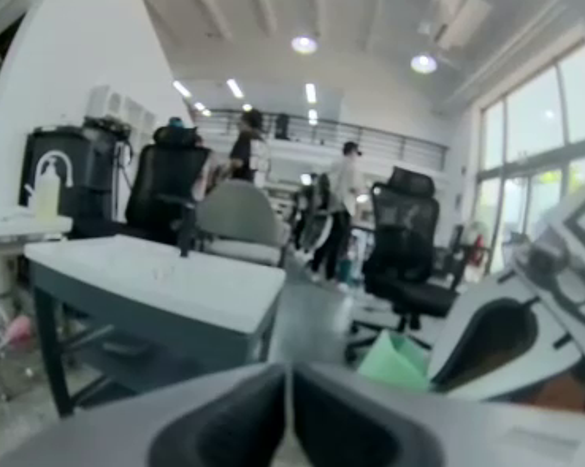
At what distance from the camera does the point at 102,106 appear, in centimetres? 216.0cm.
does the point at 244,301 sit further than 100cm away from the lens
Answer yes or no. No.
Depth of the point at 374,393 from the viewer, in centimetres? 6.4cm.
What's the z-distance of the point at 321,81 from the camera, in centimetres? 569.3cm.
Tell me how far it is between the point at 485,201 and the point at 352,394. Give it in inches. 252.7in.
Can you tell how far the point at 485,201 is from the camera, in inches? 183.1in.
